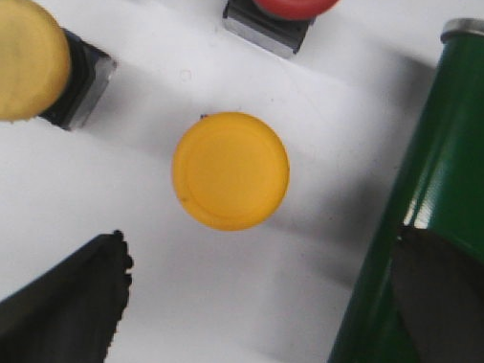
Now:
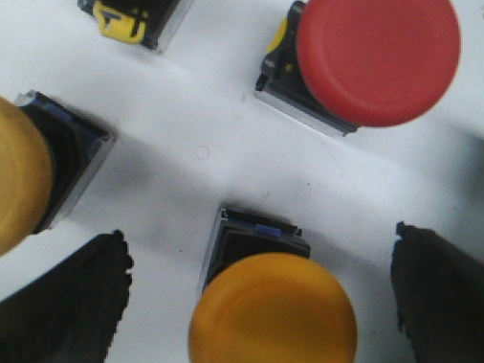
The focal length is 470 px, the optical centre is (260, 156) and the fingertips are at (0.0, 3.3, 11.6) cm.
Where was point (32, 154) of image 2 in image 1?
[56, 37]
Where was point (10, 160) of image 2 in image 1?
[42, 41]
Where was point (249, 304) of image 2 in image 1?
[211, 143]
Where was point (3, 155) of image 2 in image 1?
[37, 38]
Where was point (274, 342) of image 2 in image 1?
[229, 168]
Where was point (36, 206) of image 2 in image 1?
[61, 75]
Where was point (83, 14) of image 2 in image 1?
out of view
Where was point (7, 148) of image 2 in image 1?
[40, 33]
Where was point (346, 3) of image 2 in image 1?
out of view
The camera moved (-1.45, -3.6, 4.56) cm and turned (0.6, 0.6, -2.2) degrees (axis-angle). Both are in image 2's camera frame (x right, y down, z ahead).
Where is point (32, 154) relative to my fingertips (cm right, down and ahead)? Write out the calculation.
In image 1: (56, 37)
Lens distortion: small
Corrected for the turn = (56, 37) rotated by (-0.6, -0.6, 2.2) degrees = (55, 34)
Shift in y = 34 − 154 = -120 px
Pixels from centre = 34 − 156 = -122 px
Depth = (focal length × move down − pixels from centre × move ahead) ÷ shift = (470 × (-3.6) − (-122) × 4.56) ÷ (-120) = (-1692 − (-556.32)) ÷ (-120) = -1135.68 ÷ (-120) = 9.5 cm
Right of the camera = (x − centre x) × depth ÷ focal length = (32 − 260) × 9.5 ÷ 470 = -4.6 cm
Down from the camera = (y − centre y) × depth ÷ focal length = (154 − 156) × 9.5 ÷ 470 = 0.0 cm
From the fingertips = (right, down, depth) − fingertips = (-4.6, 0.0, 9.5) − (0.0, 3.3, 11.6) = (-4.6, -3.3, -2.1) cm
Would the fingertips close on that exact spot? no
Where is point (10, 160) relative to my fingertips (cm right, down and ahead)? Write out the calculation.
In image 1: (42, 41)
Lens distortion: small
Corrected for the turn = (42, 41) rotated by (-0.6, -0.6, 2.2) degrees = (41, 37)
Shift in y = 37 − 160 = -123 px
Pixels from centre = 37 − 156 = -119 px
Depth = (focal length × move down − pixels from centre × move ahead) ÷ shift = (470 × (-3.6) − (-119) × 4.56) ÷ (-123) = (-1692 − (-542.64)) ÷ (-123) = -1149.36 ÷ (-123) = 9.3 cm
Right of the camera = (x − centre x) × depth ÷ focal length = (10 − 260) × 9.3 ÷ 470 = -4.9 cm
Down from the camera = (y − centre y) × depth ÷ focal length = (160 − 156) × 9.3 ÷ 470 = 0.1 cm
From the fingertips = (right, down, depth) − fingertips = (-4.9, 0.1, 9.3) − (0.0, 3.3, 11.6) = (-4.9, -3.2, -2.3) cm
Would the fingertips close on that exact spot? no
